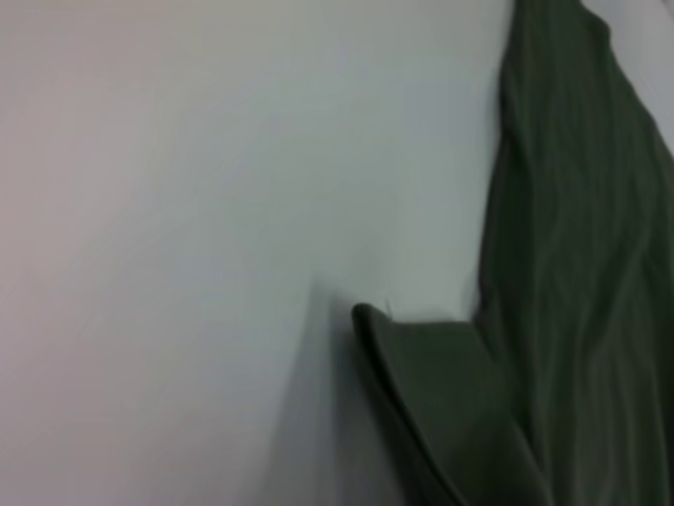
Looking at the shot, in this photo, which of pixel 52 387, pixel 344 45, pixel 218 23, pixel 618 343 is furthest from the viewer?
pixel 618 343

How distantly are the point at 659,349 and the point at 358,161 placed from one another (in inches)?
12.22

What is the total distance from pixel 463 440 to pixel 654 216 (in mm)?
376

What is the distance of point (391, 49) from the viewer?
0.302m

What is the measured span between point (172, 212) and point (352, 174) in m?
0.090

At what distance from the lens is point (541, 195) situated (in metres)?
0.366

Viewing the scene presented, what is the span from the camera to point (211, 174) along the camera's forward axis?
194 mm

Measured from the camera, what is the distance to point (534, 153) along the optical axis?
38.3cm

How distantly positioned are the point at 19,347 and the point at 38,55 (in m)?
0.074

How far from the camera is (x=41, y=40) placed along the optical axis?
165mm

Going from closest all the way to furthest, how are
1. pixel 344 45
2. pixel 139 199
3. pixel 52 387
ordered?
pixel 52 387
pixel 139 199
pixel 344 45

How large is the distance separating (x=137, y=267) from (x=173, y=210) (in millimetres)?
22

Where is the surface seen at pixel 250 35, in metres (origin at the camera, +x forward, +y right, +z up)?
(0.227, -0.028, 0.078)

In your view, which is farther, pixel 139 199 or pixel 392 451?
pixel 392 451

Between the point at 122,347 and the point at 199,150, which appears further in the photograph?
the point at 199,150

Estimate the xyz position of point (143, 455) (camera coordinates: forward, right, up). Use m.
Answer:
(0.152, -0.044, -0.047)

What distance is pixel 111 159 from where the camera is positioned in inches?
6.66

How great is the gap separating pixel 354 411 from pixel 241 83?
116mm

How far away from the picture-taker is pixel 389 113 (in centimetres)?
28.4

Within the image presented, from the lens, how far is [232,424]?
17.3cm

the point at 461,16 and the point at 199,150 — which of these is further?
the point at 461,16

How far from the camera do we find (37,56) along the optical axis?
16.2cm

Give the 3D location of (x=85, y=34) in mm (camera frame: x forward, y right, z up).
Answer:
(175, -66, 60)
